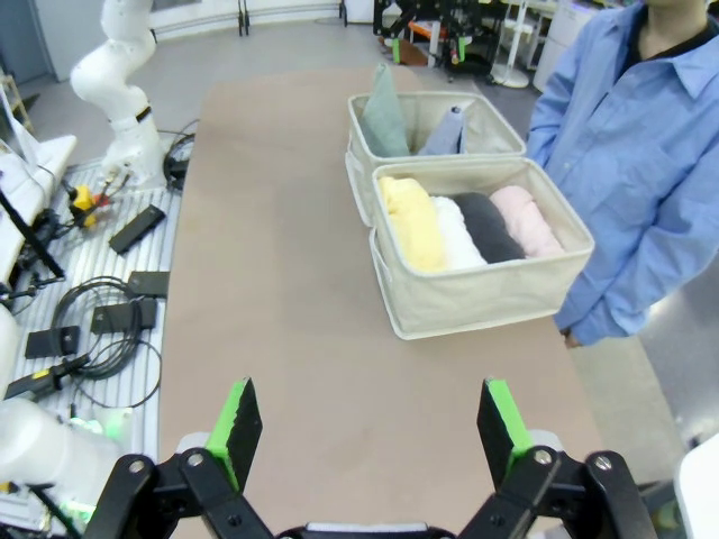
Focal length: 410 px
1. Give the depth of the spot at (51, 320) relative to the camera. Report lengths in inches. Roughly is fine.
28 inches
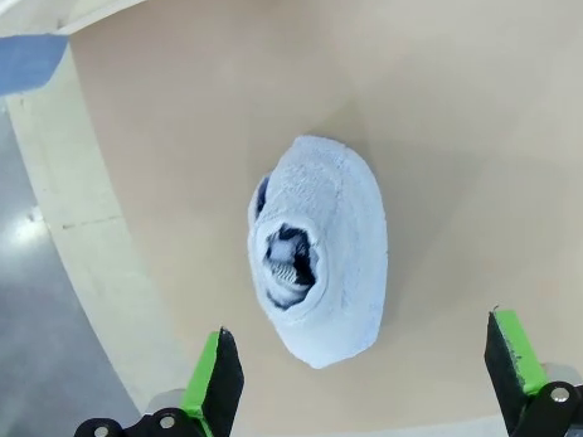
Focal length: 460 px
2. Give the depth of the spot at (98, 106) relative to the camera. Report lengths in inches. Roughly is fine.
14 inches
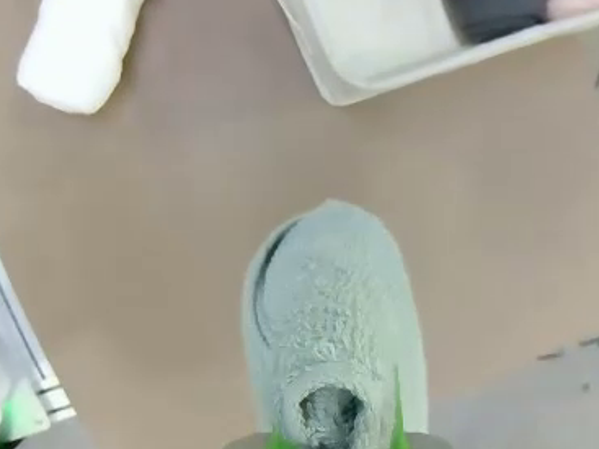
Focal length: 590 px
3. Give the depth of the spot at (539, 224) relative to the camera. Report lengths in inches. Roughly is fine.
21 inches
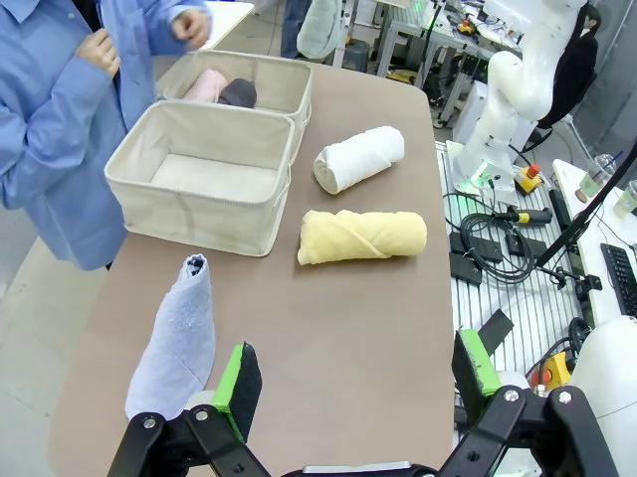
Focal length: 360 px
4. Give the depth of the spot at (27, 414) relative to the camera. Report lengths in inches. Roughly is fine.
39 inches
